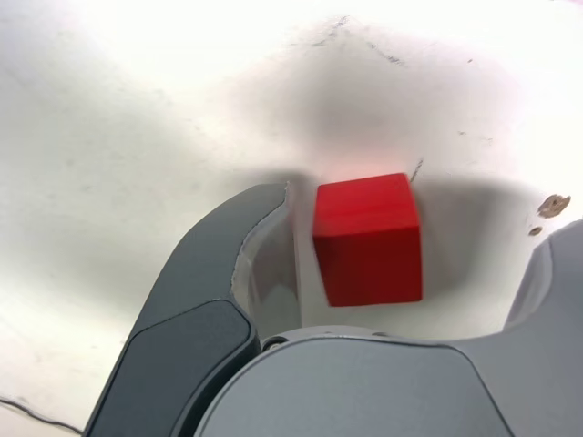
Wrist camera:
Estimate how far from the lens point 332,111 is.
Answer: 14.5 cm from the camera.
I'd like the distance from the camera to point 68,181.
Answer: Depth: 18.2 cm.
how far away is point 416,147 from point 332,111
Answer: About 3.9 cm, straight-line.
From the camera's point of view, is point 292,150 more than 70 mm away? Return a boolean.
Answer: true
